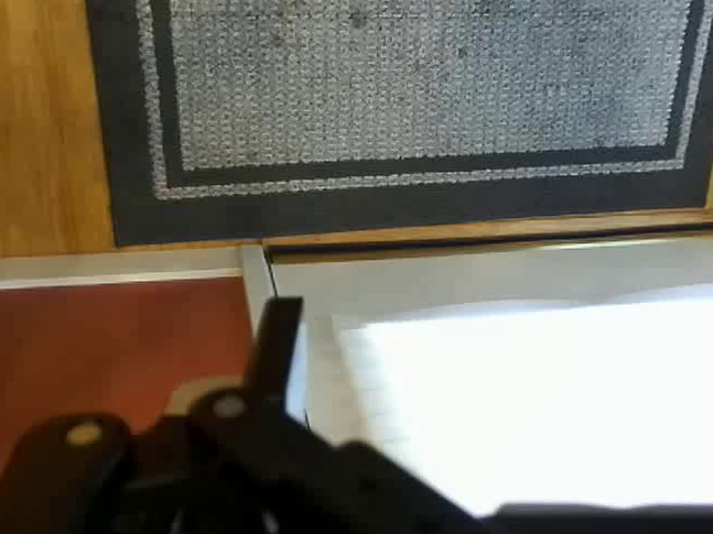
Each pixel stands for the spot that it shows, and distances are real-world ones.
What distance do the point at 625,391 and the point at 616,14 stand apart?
69.7 cm

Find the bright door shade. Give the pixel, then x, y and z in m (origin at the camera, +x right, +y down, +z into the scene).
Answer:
(544, 407), at (0.261, 0.195, 1.120)

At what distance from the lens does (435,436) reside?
1.05 meters

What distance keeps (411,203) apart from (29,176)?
66.8 centimetres

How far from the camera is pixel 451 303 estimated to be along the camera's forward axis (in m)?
1.36

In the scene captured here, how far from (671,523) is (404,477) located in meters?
0.03

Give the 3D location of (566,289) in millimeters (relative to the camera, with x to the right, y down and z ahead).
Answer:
(375, 39, 1434)

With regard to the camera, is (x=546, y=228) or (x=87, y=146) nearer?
(x=87, y=146)

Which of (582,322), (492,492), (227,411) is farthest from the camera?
(582,322)

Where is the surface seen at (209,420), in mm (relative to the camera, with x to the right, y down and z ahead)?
(-20, 21, 114)

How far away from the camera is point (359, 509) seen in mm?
89

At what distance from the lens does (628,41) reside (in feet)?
4.81

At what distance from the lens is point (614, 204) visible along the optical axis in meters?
1.61

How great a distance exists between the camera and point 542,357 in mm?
1233

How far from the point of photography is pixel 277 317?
0.15 metres

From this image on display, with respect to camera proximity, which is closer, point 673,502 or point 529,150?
point 673,502

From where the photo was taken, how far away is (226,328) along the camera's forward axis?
1.26 metres

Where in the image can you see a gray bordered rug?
(433,21)

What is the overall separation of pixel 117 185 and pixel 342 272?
16.28 inches
